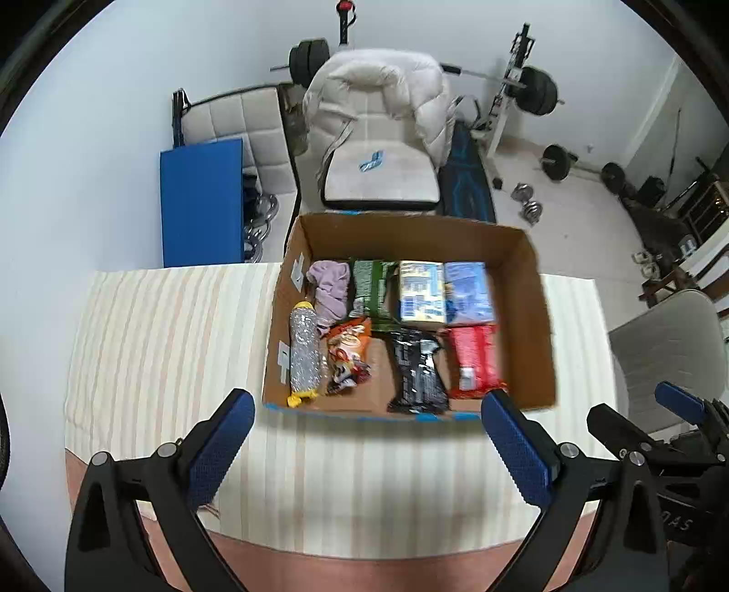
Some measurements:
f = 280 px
From the viewpoint of this photo, the lilac cloth @ 327,286 is 383mm away.
Relative to the camera, the blue pack @ 468,293 sits at a depth of 385mm.
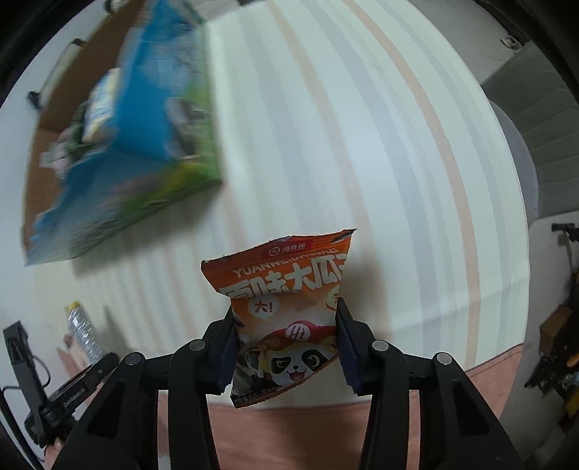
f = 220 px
From the viewpoint of this photo, the striped cloth @ 361,144 is 122mm away.
Relative to the camera, the orange snack packet @ 285,315 sits at a depth of 88mm.
